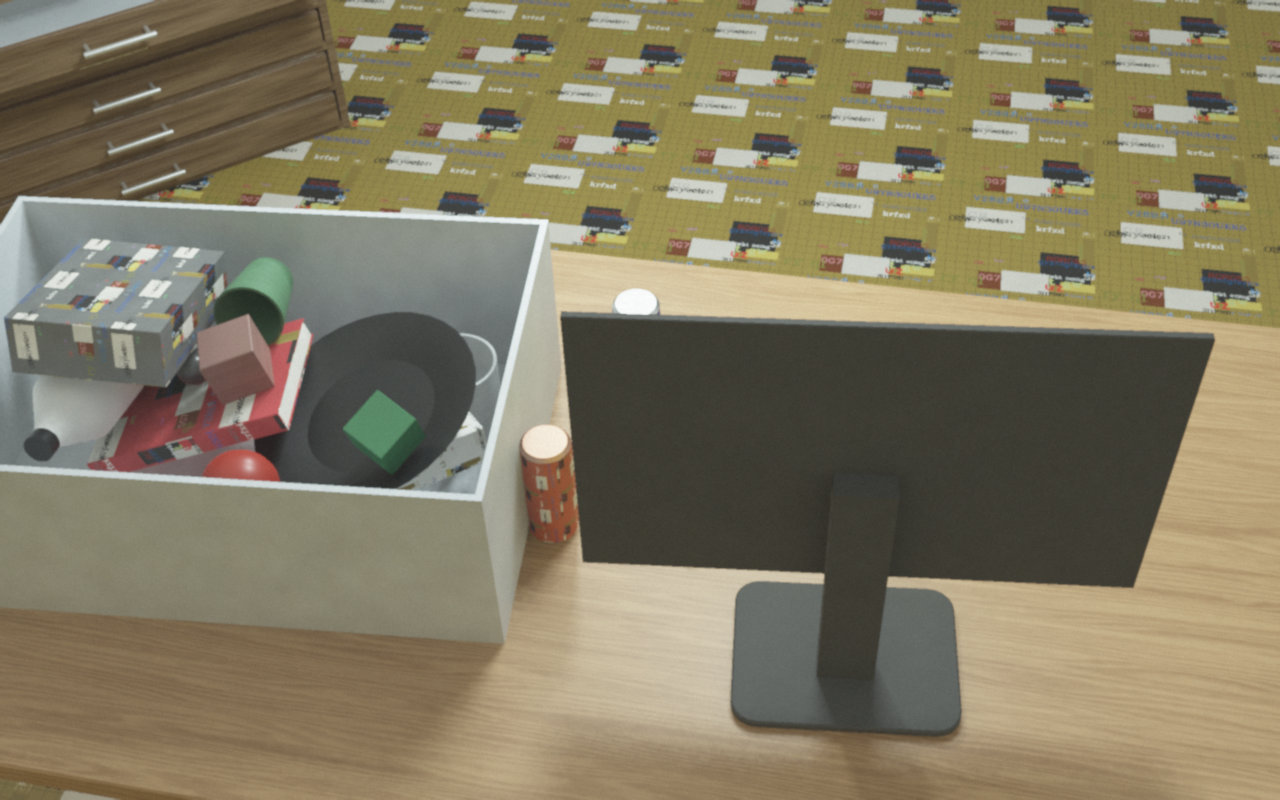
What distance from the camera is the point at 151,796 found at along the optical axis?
4.697 feet

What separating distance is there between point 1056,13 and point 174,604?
2597 mm

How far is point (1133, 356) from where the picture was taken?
3.866 feet

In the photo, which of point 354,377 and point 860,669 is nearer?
point 860,669

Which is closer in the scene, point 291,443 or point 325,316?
point 291,443

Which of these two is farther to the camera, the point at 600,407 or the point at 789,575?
the point at 789,575

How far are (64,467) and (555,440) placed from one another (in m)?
0.588

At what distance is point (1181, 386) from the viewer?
1197 millimetres

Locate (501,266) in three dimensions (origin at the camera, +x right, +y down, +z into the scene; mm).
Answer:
(-154, -148, 1693)

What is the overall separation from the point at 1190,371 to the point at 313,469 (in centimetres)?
85.9

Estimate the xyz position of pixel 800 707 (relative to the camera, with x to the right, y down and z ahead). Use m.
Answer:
(0.153, 0.294, 1.454)

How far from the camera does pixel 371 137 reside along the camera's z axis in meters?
3.185

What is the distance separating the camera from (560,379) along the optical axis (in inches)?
70.41

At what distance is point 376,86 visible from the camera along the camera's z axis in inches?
130.54

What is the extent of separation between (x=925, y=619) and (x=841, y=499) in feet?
0.964

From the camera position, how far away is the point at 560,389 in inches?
69.95

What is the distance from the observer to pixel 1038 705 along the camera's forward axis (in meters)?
1.459
